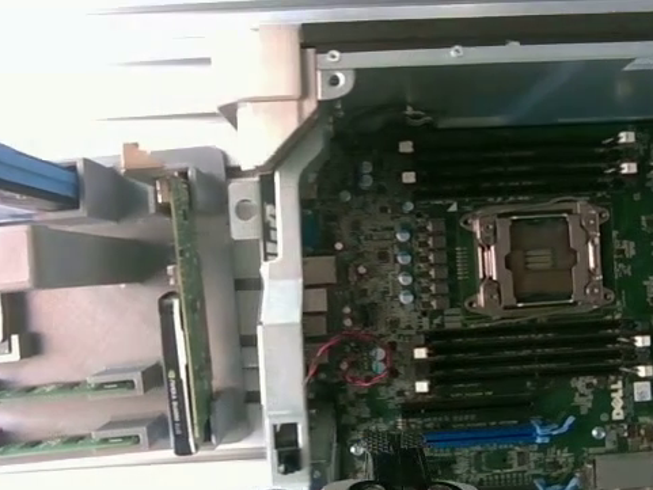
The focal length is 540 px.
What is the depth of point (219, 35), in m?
0.214
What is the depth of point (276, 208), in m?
0.228
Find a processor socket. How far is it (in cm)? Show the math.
Pixel: (538, 250)
Edges: (478, 263), (599, 255)
Apparent span = √((599 - 478)² + (263 - 255)²) = 121 px
Real span ≈ 8.3 cm
Distance from the camera = focal length × real span / apparent span = 540 × 8.3 / 121 = 37.0 cm
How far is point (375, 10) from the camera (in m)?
0.386
